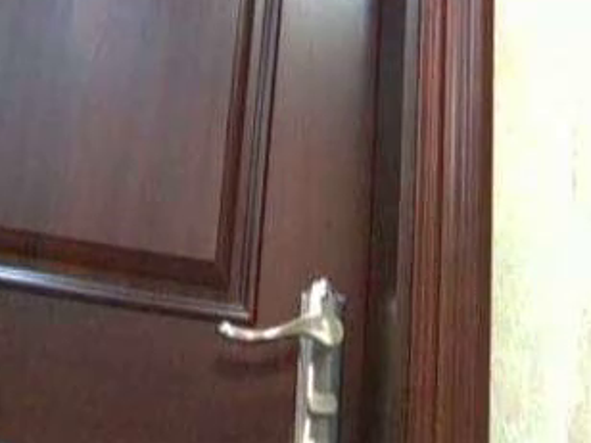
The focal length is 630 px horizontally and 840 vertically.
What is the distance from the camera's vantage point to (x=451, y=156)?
58.9 centimetres

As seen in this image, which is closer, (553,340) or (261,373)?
(553,340)

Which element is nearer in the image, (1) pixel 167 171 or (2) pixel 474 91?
(2) pixel 474 91

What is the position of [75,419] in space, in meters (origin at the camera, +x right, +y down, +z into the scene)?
(-0.216, 0.145, 0.578)

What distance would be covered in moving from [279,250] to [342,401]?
133 millimetres

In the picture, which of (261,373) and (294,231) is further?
(294,231)

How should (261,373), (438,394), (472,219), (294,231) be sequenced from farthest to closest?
(294,231) → (261,373) → (472,219) → (438,394)

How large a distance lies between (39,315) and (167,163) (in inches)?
7.07

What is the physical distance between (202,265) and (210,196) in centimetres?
5.8

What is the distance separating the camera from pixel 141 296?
0.62m

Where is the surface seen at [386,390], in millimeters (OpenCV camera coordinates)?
(81, 116, 576)

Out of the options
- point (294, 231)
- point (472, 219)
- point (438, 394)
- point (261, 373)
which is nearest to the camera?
point (438, 394)

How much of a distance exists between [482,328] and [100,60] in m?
0.44

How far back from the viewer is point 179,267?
2.079 feet

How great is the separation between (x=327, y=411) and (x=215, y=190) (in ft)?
0.68

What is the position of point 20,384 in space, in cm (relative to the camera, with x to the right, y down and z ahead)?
(-27.3, 12.0, 57.7)

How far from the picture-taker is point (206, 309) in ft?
2.06

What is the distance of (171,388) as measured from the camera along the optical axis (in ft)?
1.97

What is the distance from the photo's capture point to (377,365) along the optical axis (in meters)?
0.60

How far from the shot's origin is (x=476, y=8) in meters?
0.63

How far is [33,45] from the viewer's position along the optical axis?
0.67 metres

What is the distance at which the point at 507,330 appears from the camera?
1.867 ft

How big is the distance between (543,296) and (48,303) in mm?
467
